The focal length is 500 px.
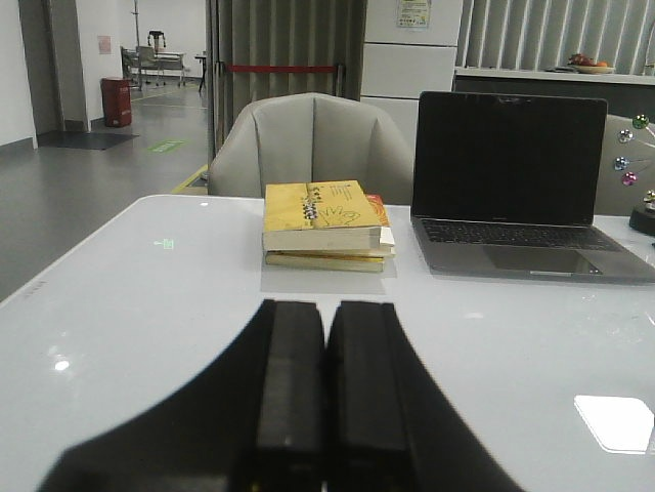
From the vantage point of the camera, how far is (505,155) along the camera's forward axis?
83.7 centimetres

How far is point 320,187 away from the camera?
788mm

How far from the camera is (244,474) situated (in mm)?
63

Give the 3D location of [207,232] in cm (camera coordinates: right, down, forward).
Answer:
(-18.7, 1.4, 77.6)

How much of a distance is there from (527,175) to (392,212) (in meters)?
0.23

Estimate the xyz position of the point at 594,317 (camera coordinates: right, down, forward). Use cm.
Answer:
(29.6, 10.4, 56.3)

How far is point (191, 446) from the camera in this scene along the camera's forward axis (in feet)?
0.21

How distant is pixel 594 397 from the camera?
43.1 cm

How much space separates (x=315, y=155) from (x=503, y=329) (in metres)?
0.80

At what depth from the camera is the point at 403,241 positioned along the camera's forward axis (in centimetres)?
76.7

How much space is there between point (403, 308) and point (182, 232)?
0.38m

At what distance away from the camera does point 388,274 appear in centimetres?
65.4

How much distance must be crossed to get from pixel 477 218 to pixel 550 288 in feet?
0.80

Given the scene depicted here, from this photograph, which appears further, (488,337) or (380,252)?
(380,252)

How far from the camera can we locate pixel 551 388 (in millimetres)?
440

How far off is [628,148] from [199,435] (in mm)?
1023

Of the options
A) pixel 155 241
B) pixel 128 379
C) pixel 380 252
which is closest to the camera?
pixel 128 379

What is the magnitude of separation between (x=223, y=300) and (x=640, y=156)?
2.510 ft

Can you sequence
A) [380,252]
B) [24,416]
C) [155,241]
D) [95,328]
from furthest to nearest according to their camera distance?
[155,241]
[380,252]
[95,328]
[24,416]

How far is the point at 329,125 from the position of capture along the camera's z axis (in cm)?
124.9

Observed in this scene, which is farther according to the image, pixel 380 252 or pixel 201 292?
pixel 380 252

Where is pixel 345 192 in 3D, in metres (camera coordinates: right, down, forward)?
(0.026, -0.047, 0.753)

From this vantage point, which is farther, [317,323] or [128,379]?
[128,379]
